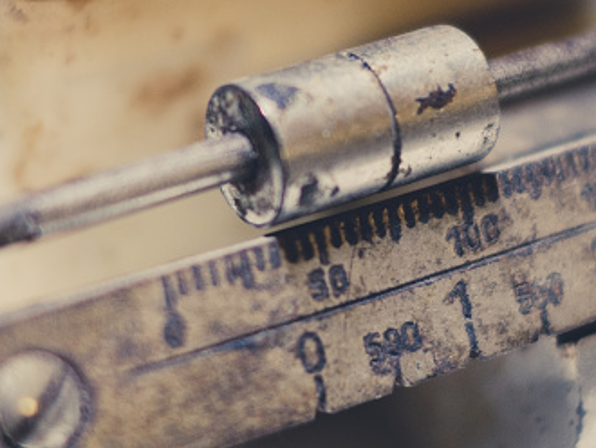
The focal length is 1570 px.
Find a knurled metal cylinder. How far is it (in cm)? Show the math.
Pixel: (358, 123)
Opposite edges: (224, 188), (492, 80)
Size in the image = sqrt((492 - 224)^2 + (188 - 80)^2) = 289 px
Real size ≈ 3.2 cm
Depth = focal length * real size / size in the image = 1570 * 3.2 / 289 = 17.4 cm
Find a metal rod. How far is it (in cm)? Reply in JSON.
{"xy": [105, 196], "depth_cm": 17.0}
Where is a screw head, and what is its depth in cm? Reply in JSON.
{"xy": [40, 403], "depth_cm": 16.9}
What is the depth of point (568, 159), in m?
0.192
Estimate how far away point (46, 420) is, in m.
0.169
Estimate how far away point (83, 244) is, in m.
0.222
